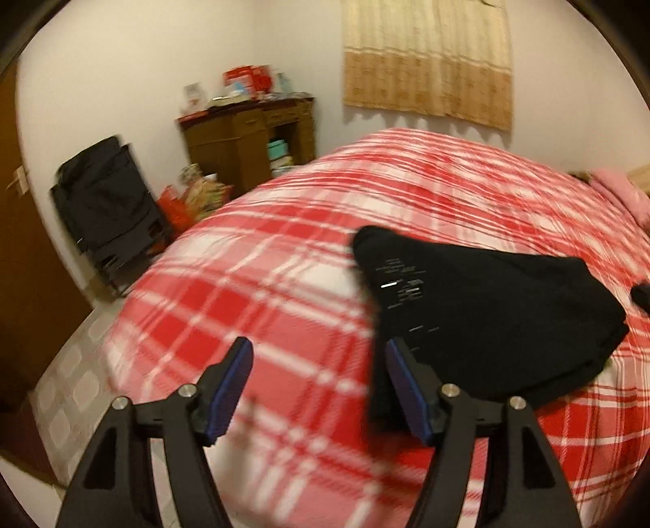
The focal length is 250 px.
When the folded black pants at column 488, row 309 and the red plaid cover at column 284, row 284 are compared by distance to the camera, the closer is the folded black pants.
As the crow flies, the folded black pants at column 488, row 309 to the red plaid cover at column 284, row 284 is sixteen centimetres.
Point column 432, row 80 is at a depth of one hundred thirty-eight centimetres.
The extra depth of point column 290, row 104 over point column 405, row 185 is one hundred thirty-three centimetres.
Point column 212, row 115 lies at roughly one hundred twenty-nine centimetres from the camera.
In this image, the depth of point column 194, row 159 is roughly one hundred fifty-eight centimetres.
From the viewpoint of this photo, point column 200, row 340 is seventeen centimetres away.
From point column 290, row 104 to point column 405, row 185 it is one hundred eighty-nine centimetres.
